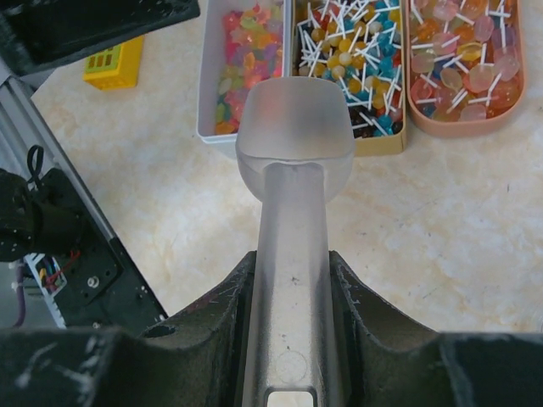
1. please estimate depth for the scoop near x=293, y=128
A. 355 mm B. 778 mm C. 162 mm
C
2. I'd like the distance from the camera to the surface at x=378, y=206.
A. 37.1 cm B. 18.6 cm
A
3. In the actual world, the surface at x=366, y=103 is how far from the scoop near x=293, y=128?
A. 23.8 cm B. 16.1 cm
A
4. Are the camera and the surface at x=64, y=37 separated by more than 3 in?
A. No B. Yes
B
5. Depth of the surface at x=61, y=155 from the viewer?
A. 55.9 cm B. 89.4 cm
A
